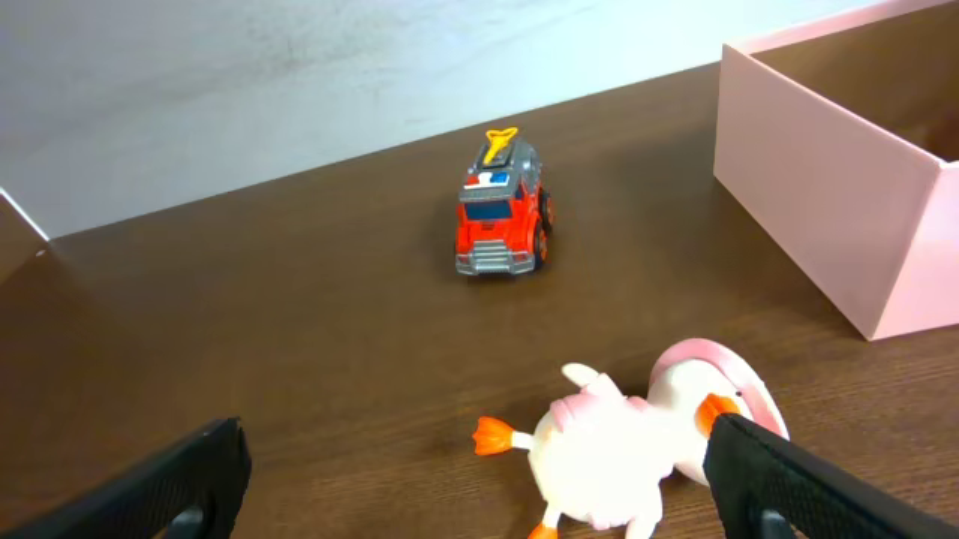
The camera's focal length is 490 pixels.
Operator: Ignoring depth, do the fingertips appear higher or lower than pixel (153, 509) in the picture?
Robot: Higher.
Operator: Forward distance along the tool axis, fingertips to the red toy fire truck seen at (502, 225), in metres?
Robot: 0.236 m.
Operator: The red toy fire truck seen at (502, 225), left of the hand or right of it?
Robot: Right.
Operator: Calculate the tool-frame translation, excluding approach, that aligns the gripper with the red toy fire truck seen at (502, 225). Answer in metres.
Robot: Right 0.015 m, down 0.044 m.
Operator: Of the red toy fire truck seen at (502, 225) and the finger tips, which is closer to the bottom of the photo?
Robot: The finger tips.
